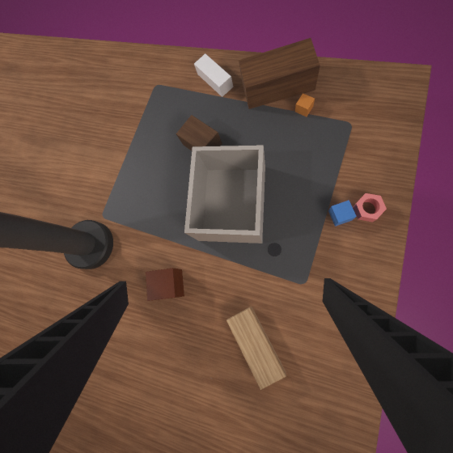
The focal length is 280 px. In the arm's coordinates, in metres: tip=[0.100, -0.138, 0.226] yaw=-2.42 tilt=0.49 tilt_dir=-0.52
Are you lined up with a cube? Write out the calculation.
Cube: pixel (164, 284)
Where the gripper would land: (259, 286)
Offset right in the image ≈ -0.146 m
Offset up in the image ≈ 0.006 m
Image right, in the arm's axes = (cos(yaw), sin(yaw)) = (cos(-2.42), sin(-2.42)) = (-0.751, -0.661)
Image up, in the arm's axes = (-sin(yaw), cos(yaw)) = (0.661, -0.751)
Move = offset right * image right + offset up * image up = -0.146 * (-0.751, -0.661) + 0.006 * (0.661, -0.751) = (0.114, 0.092) m
Goal = tip + move = (0.100, -0.138) + (0.114, 0.092) = (0.214, -0.046) m
Distance to move = sqrt(0.114^2 + 0.092^2) = 0.146 m
Lined up (within 0.02 m)? 0.146 >= 0.02, so no
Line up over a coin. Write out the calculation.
Coin: pixel (274, 249)
Where the gripper would land: (259, 286)
Offset right in the image ≈ 0.027 m
Offset up in the image ≈ 0.060 m
Image right, in the arm's axes = (cos(yaw), sin(yaw)) = (cos(-2.42), sin(-2.42)) = (-0.751, -0.661)
Image up, in the arm's axes = (-sin(yaw), cos(yaw)) = (0.661, -0.751)
Move = offset right * image right + offset up * image up = 0.027 * (-0.751, -0.661) + 0.060 * (0.661, -0.751) = (0.019, -0.063) m
Goal = tip + move = (0.100, -0.138) + (0.019, -0.063) = (0.119, -0.201) m
Distance to move = sqrt(0.019^2 + (-0.063)^2) = 0.066 m
Already lined up (within 0.02 m)? 0.066 >= 0.02, so no
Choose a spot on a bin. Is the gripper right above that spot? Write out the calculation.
Bin: pixel (226, 194)
Where the gripper would land: (259, 286)
Offset right in the image ≈ -0.051 m
Offset up in the image ≈ 0.160 m
Image right, in the arm's axes = (cos(yaw), sin(yaw)) = (cos(-2.42), sin(-2.42)) = (-0.751, -0.661)
Image up, in the arm's axes = (-sin(yaw), cos(yaw)) = (0.661, -0.751)
Move = offset right * image right + offset up * image up = -0.051 * (-0.751, -0.661) + 0.160 * (0.661, -0.751) = (0.144, -0.086) m
Goal = tip + move = (0.100, -0.138) + (0.144, -0.086) = (0.244, -0.224) m
Distance to move = sqrt(0.144^2 + (-0.086)^2) = 0.168 m
Lined up (within 0.02 m)? 0.168 >= 0.02, so no
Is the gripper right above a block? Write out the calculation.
Block: pixel (256, 348)
Where the gripper would land: (259, 286)
Offset right in the image ≈ -0.006 m
Offset up in the image ≈ -0.089 m
Image right, in the arm's axes = (cos(yaw), sin(yaw)) = (cos(-2.42), sin(-2.42)) = (-0.751, -0.661)
Image up, in the arm's axes = (-sin(yaw), cos(yaw)) = (0.661, -0.751)
Move = offset right * image right + offset up * image up = -0.006 * (-0.751, -0.661) + (-0.089) * (0.661, -0.751) = (-0.054, 0.071) m
Goal = tip + move = (0.100, -0.138) + (-0.054, 0.071) = (0.046, -0.067) m
Distance to move = sqrt((-0.054)^2 + 0.071^2) = 0.089 m
Lined up (within 0.02 m)? 0.089 >= 0.02, so no
